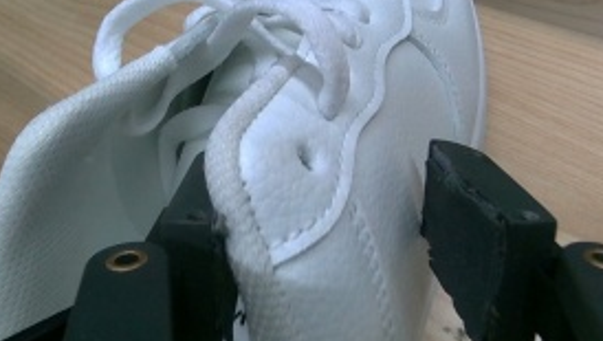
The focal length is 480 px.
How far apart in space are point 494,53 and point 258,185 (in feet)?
0.534

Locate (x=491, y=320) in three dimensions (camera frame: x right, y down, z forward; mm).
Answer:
(29, 23, 74)

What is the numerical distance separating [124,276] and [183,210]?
0.044 feet

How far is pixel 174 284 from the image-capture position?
7.2cm

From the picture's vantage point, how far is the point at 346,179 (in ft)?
0.277

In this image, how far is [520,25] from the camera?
0.682 feet

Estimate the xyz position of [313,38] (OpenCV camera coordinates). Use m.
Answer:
(0.003, -0.028, 0.100)

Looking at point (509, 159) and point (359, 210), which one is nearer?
point (359, 210)

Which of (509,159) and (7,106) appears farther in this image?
(7,106)

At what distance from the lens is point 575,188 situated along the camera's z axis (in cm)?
16.9

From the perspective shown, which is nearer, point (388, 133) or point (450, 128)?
point (388, 133)

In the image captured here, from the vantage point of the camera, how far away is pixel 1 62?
26.4cm

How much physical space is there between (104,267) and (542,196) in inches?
6.00

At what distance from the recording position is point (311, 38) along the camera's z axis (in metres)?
0.100

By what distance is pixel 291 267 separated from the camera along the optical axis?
0.072m

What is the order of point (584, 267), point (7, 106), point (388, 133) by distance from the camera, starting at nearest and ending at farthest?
1. point (584, 267)
2. point (388, 133)
3. point (7, 106)

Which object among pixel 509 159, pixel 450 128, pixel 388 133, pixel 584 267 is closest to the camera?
pixel 584 267

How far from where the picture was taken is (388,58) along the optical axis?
0.361ft

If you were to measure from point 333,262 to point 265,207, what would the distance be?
0.014 metres

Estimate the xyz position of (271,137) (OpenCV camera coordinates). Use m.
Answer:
(-0.005, -0.006, 0.084)

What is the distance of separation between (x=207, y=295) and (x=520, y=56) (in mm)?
180

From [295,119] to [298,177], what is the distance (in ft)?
0.044

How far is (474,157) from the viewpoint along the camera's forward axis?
9.1cm
